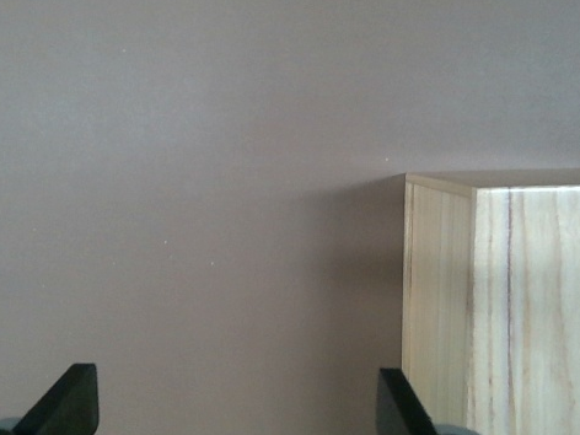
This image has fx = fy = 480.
Operator: In the direction the gripper is pointing, how far off is the box seen at (533, 333)? Use centimetres.
Robot: About 24.3 centimetres.
Operator: how far sideways is the box seen at (533, 333) from the tool tip
Use centimetres.
Robot: 24.1 centimetres right.
